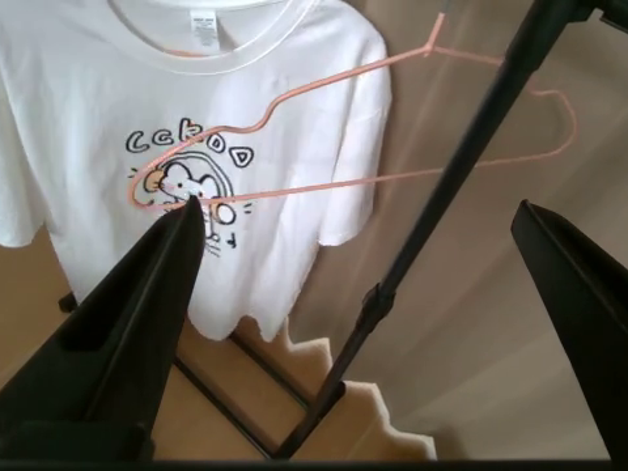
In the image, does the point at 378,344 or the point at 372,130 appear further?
the point at 378,344

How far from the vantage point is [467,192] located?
59.8 centimetres

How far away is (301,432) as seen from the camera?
110.8 cm

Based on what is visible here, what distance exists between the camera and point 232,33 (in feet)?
1.46

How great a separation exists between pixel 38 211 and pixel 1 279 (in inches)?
37.75

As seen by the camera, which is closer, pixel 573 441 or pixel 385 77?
pixel 385 77

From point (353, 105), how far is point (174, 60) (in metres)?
0.21

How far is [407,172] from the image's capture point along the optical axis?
0.66 meters

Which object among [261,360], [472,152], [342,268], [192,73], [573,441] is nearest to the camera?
[472,152]

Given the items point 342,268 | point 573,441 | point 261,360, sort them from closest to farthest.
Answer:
point 573,441, point 342,268, point 261,360

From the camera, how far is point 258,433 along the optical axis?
45.48 inches

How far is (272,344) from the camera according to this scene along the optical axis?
1.32 m

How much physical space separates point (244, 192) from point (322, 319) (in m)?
0.67

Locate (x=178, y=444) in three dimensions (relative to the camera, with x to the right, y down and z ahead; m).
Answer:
(-0.354, 0.548, 1.120)

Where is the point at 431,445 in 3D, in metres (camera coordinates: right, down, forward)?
(0.339, 0.607, 1.211)

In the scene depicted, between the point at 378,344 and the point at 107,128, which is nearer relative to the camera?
the point at 107,128

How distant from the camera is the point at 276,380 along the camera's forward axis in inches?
49.28

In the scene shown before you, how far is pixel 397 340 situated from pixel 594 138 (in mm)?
650

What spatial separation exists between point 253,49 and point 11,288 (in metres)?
1.25

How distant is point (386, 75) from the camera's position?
0.50m

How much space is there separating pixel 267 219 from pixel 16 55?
1.183 ft

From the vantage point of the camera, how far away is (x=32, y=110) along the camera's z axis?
48.0 cm

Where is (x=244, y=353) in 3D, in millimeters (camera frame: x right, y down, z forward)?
(-209, 358, 1290)
